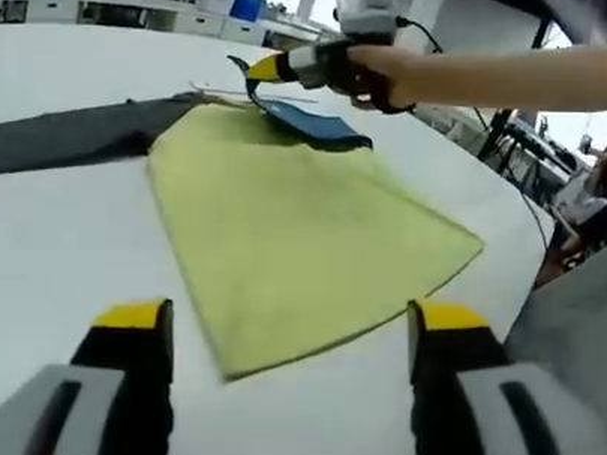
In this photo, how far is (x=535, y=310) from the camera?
31.0 cm

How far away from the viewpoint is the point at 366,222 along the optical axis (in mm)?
341

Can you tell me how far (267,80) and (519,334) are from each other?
0.41 m

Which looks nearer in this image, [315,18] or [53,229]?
[53,229]

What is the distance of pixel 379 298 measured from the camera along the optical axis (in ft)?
0.85

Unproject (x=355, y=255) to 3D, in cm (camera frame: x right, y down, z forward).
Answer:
(4.9, 2.6, 29.3)

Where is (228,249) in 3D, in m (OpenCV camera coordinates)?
(-0.058, 0.018, 0.243)

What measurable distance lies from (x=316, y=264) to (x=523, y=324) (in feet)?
0.84

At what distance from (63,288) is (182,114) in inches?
11.89

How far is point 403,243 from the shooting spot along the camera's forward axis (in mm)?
334

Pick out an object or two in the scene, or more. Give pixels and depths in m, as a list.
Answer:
- yellow-green garment (296, 231): 0.288 m

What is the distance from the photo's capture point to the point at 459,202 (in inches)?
19.35

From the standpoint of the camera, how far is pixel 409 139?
692 millimetres

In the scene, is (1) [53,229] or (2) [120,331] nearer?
(2) [120,331]

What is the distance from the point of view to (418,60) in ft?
0.94

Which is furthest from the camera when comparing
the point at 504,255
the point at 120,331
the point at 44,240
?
the point at 504,255

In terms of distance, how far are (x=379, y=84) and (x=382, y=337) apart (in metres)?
0.26

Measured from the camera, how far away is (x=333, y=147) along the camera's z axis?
0.47 m
